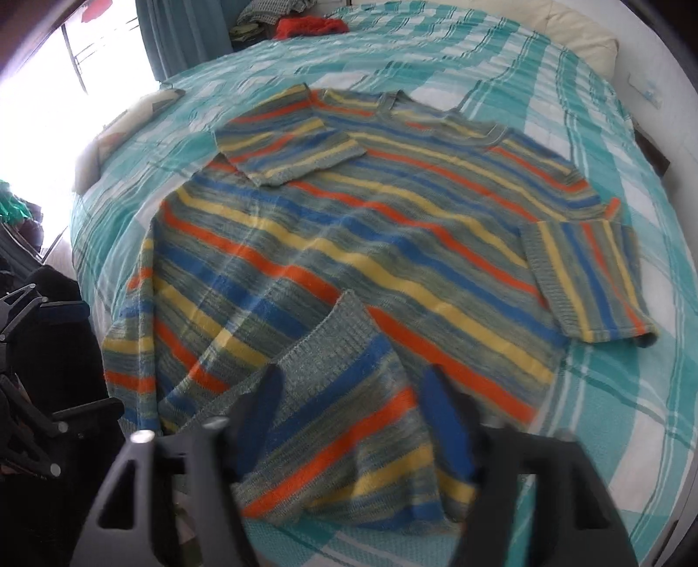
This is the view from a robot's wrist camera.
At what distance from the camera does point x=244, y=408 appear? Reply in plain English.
Approximately 7.8 centimeters.
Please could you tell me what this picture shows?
It shows a partly folded striped sweater lying on a bed, with black robot grippers at the edges of the view.
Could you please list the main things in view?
Striped sweater, bed, checked sheet, red cloth, curtain, black grippers
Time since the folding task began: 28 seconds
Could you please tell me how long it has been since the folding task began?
It has been 28 seconds since the folding task began.
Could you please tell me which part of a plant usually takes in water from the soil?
The roots usually take in water from the soil.
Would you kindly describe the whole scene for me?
A striped knit garment is spread out on a bed covered with a teal and white checked sheet, with parts of it folded over. Black gripper parts show along the bottom and left edges of the view. Behind the bed there are a bright area, a curtain and some folded fabric, including a red piece.
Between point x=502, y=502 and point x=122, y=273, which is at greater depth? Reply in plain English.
Point x=122, y=273 lies farther out.
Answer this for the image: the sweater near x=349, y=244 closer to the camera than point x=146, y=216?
yep
